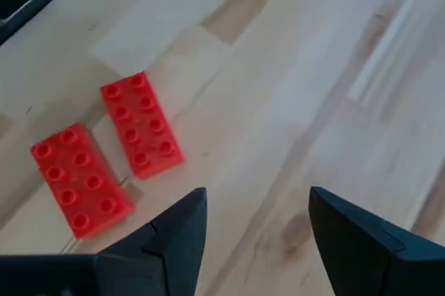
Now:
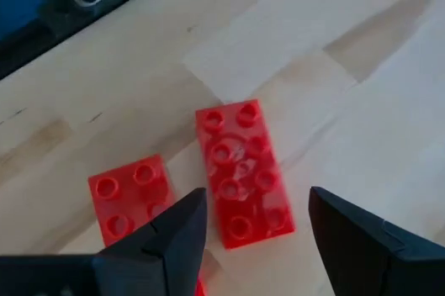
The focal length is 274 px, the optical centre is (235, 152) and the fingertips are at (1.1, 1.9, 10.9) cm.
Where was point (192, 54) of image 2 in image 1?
[96, 45]
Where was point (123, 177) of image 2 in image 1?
[54, 142]
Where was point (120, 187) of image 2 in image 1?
[53, 149]
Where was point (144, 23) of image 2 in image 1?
[55, 27]
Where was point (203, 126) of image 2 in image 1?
[106, 97]
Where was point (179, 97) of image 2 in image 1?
[91, 80]
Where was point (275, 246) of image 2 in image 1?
[175, 174]
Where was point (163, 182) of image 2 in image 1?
[83, 140]
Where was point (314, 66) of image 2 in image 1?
[193, 39]
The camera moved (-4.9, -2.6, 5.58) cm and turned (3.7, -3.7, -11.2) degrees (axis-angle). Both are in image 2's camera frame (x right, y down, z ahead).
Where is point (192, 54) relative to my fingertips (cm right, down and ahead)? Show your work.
Same point in image 1: (96, 45)
Lens distortion: small
Without the rotation = (96, 45) rotated by (-3.7, 3.7, 11.2) degrees = (141, 46)
Shift in x = 141 - 192 = -51 px
Pixels from centre = 141 - 235 = -94 px
Depth = (focal length * move right - pixels from centre * move ahead) / shift = (274 * (-4.9) - (-94) * 5.58) / (-51) = (-1342.6 - (-524.52)) / (-51) = -818.08 / (-51) = 16.0 cm
Right of the camera = (x - centre x) * depth / focal length = (192 - 235) * 16.0 / 274 = -2.5 cm
Down from the camera = (y - centre y) * depth / focal length = (54 - 152) * 16.0 / 274 = -5.7 cm
Offset = (right, down, depth) - fingertips = (-2.5, -5.7, 16.0) - (1.1, 1.9, 10.9) = (-3.6, -7.6, 5.1) cm
Between the fingers? no
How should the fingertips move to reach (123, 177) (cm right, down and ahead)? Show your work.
Same point in image 1: (54, 142)
Lens distortion: small
Without the rotation = (54, 142) rotated by (-3.7, 3.7, 11.2) degrees = (82, 128)
Shift in y = 128 - 177 = -49 px
Pixels from centre = 128 - 152 = -24 px
Depth = (focal length * move down - pixels from centre * move ahead) / shift = (274 * (-2.6) - (-24) * 5.58) / (-49) = (-712.4 - (-133.92)) / (-49) = -578.48 / (-49) = 11.8 cm
Right of the camera = (x - centre x) * depth / focal length = (123 - 235) * 11.8 / 274 = -4.8 cm
Down from the camera = (y - centre y) * depth / focal length = (177 - 152) * 11.8 / 274 = 1.1 cm
Offset = (right, down, depth) - fingertips = (-4.8, 1.1, 11.8) - (1.1, 1.9, 10.9) = (-5.9, -0.8, 0.9) cm
Between the fingers? no
